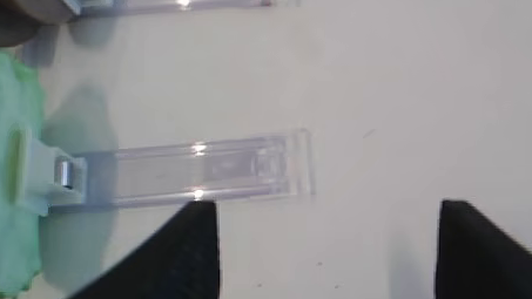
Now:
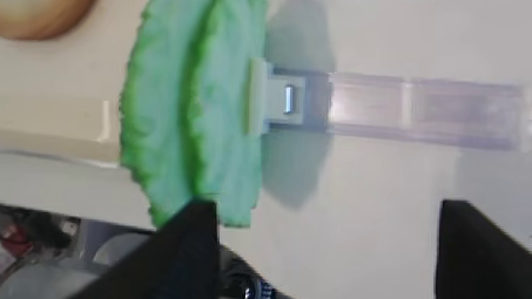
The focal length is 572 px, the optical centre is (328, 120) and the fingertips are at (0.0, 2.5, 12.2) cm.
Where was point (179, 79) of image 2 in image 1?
out of view
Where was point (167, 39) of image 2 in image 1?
out of view
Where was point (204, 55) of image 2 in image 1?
out of view
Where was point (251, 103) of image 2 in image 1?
[18, 171]
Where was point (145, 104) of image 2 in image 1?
out of view
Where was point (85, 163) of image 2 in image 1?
out of view
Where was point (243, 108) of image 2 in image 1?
[9, 176]
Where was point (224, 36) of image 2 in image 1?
out of view
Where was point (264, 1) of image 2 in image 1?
[40, 88]
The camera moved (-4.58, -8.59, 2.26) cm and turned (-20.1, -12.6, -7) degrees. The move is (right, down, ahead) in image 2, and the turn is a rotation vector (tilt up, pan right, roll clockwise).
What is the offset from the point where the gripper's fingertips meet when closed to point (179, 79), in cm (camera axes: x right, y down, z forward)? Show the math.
Same point in image 1: out of view, so can't triangulate
Estimated depth ~ 22.0 cm
Right of the camera = (x - centre x) * depth / focal length = (179 - 328) * 22.0 / 572 = -5.7 cm
Down from the camera = (y - centre y) * depth / focal length = (79 - 120) * 22.0 / 572 = -1.6 cm
Offset = (right, down, depth) - fingertips = (-5.7, -1.6, 22.0) - (0.0, 2.5, 12.2) = (-5.7, -4.1, 9.8) cm
Between the fingers? no
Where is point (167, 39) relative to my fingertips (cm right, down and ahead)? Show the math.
Same point in image 1: out of view, so can't triangulate
Estimated depth ~ 21.2 cm
Right of the camera = (x - centre x) * depth / focal length = (167 - 328) * 21.2 / 572 = -6.0 cm
Down from the camera = (y - centre y) * depth / focal length = (39 - 120) * 21.2 / 572 = -3.0 cm
Offset = (right, down, depth) - fingertips = (-6.0, -3.0, 21.2) - (0.0, 2.5, 12.2) = (-6.0, -5.5, 9.0) cm
Between the fingers? no
